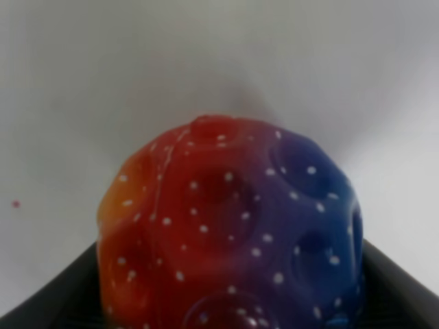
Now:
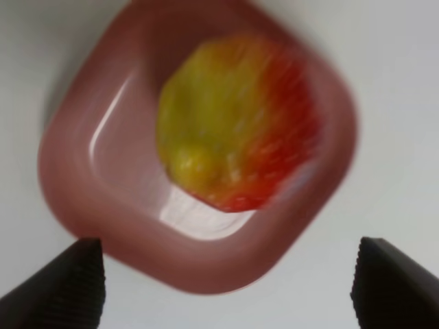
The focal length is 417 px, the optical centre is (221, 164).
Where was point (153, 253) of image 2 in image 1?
out of view
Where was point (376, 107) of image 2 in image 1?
out of view
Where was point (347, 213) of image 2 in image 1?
out of view
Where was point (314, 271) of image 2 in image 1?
out of view
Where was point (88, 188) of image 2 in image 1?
out of view
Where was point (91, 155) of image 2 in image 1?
out of view
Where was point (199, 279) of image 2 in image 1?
out of view
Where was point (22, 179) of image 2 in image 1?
out of view
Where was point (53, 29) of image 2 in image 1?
out of view
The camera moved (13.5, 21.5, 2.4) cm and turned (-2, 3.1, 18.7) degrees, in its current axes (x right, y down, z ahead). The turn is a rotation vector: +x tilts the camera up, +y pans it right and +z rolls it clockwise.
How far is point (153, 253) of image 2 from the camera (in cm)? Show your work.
In image 1: out of view, so can't triangulate
Depth by eye ≈ 22.2 cm
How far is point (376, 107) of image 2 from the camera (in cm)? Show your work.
In image 1: out of view, so can't triangulate
Depth by eye ≈ 20.7 cm
